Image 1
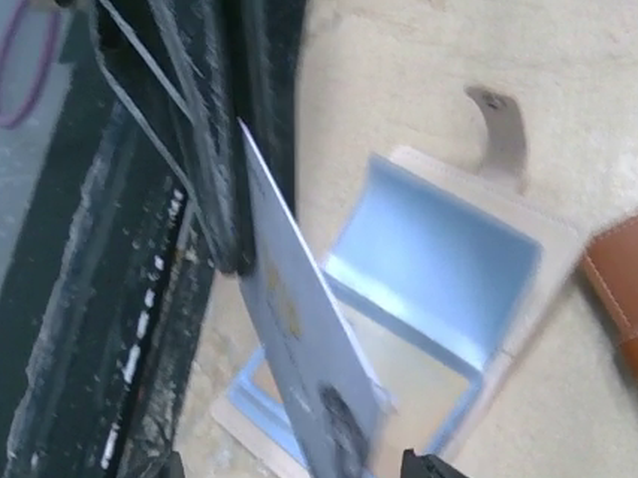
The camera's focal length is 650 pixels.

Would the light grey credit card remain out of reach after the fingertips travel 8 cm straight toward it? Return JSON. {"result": false}
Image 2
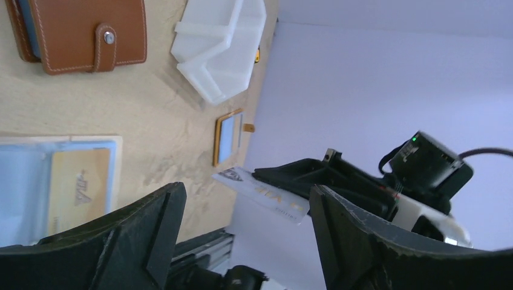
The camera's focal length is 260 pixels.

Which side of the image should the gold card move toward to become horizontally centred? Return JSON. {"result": "right"}
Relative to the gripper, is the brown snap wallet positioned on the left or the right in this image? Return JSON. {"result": "left"}
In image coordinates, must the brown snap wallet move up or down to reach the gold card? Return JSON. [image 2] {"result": "down"}
